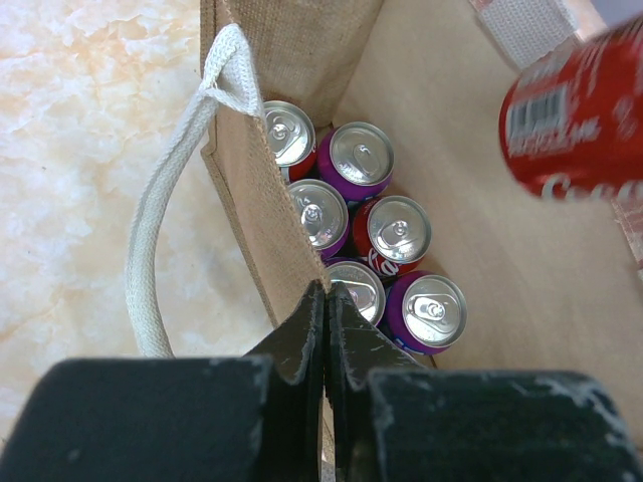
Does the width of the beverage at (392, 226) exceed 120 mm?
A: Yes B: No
B
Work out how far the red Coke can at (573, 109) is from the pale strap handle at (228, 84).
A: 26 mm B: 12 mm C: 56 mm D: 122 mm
D
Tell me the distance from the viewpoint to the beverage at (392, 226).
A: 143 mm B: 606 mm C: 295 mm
C
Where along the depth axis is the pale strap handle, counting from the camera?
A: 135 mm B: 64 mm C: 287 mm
A
